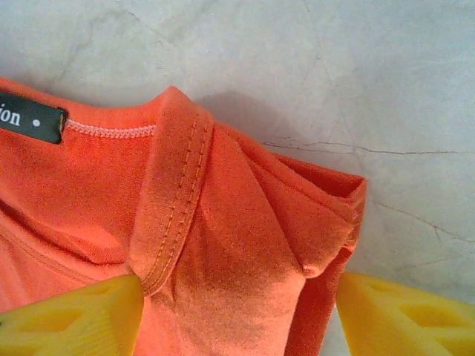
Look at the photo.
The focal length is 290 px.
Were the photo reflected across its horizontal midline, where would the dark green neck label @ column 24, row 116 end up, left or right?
Left.
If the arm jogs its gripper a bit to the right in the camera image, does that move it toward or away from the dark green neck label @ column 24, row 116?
Away from.
